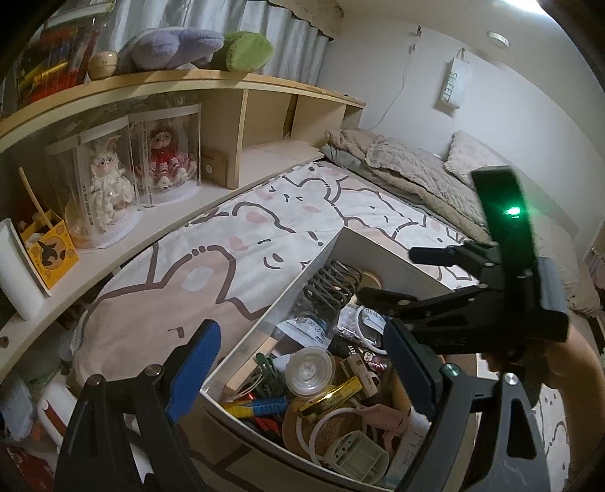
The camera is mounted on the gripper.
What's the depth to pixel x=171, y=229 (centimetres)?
39
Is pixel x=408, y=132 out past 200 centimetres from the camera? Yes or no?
No.
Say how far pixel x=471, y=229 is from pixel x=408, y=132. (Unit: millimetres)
674
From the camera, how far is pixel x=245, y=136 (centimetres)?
80
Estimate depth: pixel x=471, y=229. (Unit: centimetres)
78
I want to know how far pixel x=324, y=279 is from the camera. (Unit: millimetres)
322
